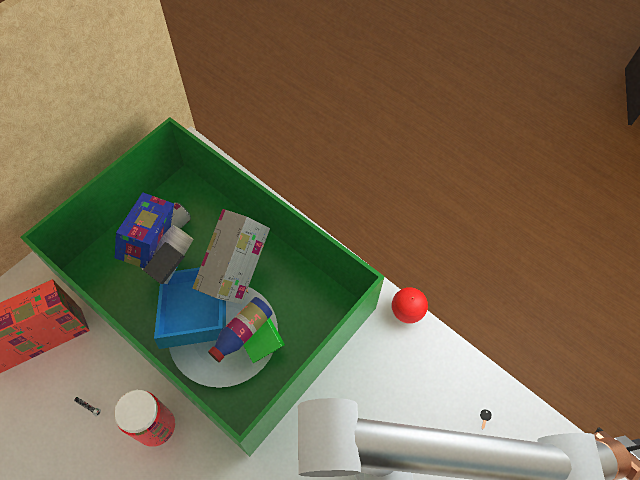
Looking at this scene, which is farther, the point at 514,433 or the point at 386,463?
the point at 514,433

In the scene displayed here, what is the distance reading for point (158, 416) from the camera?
101.1 cm

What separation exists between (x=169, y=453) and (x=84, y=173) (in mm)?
633

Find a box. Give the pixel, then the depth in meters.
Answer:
[143,230], 1.119 meters

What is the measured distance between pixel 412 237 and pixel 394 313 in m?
0.87

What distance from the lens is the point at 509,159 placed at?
221.6 centimetres

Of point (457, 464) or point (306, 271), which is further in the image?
point (306, 271)

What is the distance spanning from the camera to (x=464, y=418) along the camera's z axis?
45.18 inches

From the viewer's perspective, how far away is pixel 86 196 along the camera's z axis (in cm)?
120.5

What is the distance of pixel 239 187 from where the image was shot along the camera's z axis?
127.3 centimetres

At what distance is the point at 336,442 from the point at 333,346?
0.37m

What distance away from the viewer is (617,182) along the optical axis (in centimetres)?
217.2

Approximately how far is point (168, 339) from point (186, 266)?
221 millimetres

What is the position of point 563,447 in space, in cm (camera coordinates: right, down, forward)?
(36.7, 31.3, 86.5)

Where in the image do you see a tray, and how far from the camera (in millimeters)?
(187, 312), 1191 millimeters

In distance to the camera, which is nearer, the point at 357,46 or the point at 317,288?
the point at 317,288

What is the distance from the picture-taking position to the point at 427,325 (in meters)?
1.24

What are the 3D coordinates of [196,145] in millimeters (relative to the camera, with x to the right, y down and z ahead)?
(-273, -209, 1269)

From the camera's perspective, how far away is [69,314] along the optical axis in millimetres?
1128
